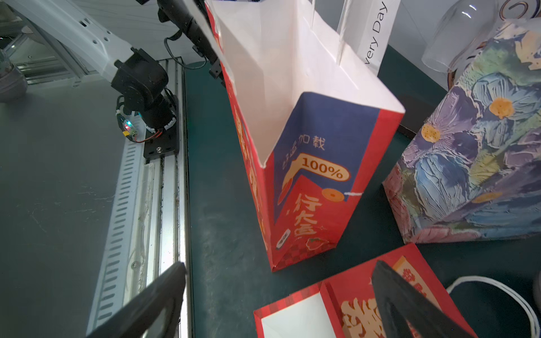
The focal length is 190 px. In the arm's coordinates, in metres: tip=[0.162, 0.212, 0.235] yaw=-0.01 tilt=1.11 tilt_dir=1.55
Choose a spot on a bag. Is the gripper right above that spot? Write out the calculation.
Bag: pixel (318, 114)
Going straight down, the gripper lands at: (275, 302)
Error right in the picture ~ 0.024 m
Error up in the picture ~ 0.078 m
Picture right, in the arm's axes = (cos(yaw), sin(yaw)) = (cos(-0.01), sin(-0.01)) = (1.000, -0.010)
Picture up, in the arm's axes = (-sin(yaw), cos(yaw)) = (0.010, 1.000)
Move = error right * picture right + error up * picture up = 0.024 * (1.000, -0.010) + 0.078 * (0.010, 1.000) = (0.025, 0.078) m
Goal = tip + move = (0.162, 0.212) + (0.025, 0.078) = (0.187, 0.290) m
Length of the move = sqrt(0.025**2 + 0.078**2) = 0.082 m
Lined up (within 0.02 m)? 0.082 >= 0.02, so no
